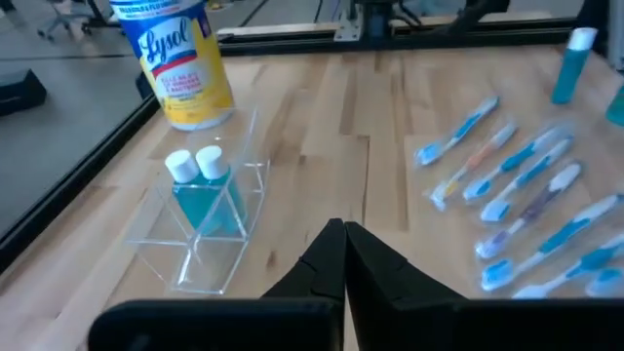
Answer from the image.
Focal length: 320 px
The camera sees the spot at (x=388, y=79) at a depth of 53.2 cm.
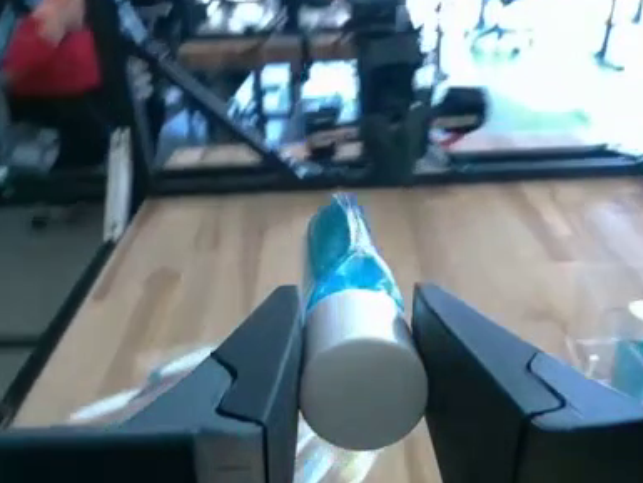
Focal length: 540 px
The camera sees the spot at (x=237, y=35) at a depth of 171.7 cm.
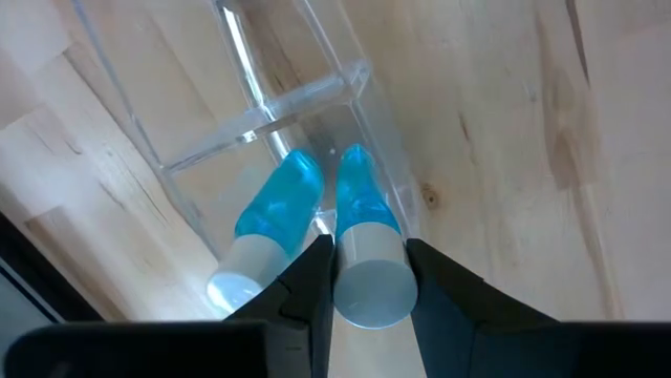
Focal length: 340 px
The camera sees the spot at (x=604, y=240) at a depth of 17.0 cm.
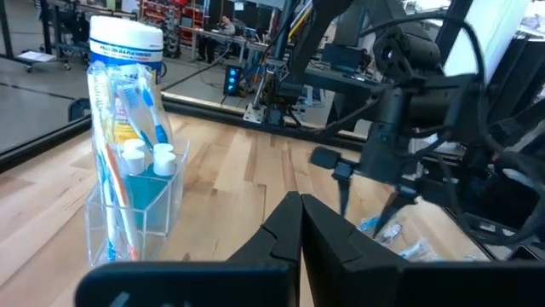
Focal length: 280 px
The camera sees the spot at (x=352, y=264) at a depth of 5.7 cm.
